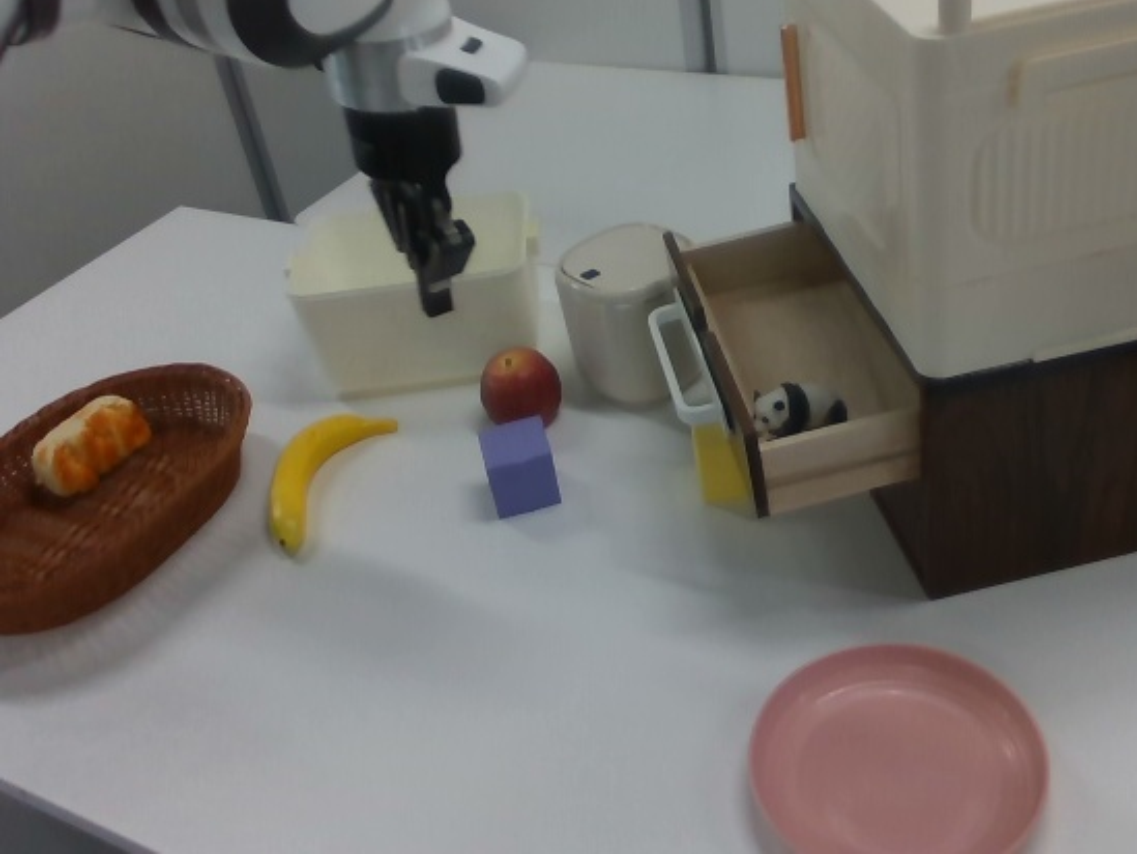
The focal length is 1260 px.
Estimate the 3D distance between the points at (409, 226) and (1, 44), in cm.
28.1
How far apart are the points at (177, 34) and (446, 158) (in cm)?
19.0
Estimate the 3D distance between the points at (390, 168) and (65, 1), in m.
0.218
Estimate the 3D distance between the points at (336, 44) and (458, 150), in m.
0.144
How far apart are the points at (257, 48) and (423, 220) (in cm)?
19.3
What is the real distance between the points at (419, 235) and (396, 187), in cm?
3.8
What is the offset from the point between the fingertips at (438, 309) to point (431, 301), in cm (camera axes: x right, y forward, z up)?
-0.2, -1.7, 0.6
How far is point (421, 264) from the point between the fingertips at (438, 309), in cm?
5.6
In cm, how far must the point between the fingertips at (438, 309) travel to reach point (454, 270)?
5.8
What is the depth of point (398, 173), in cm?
84.7
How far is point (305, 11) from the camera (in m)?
0.704
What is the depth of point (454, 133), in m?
0.861
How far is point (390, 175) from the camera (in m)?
0.848
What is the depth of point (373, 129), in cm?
83.1
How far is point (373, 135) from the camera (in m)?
0.833
